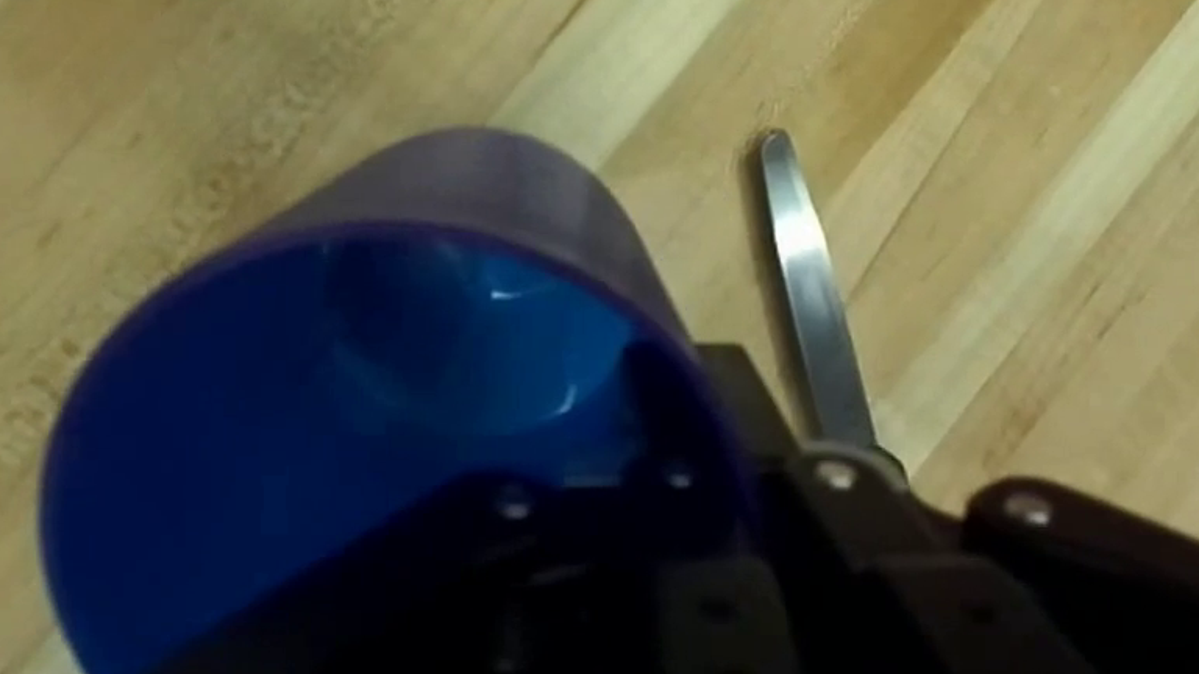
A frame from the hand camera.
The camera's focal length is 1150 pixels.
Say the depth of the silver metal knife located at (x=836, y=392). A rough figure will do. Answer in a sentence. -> The estimated depth of the silver metal knife located at (x=836, y=392) from the camera is 28 centimeters.
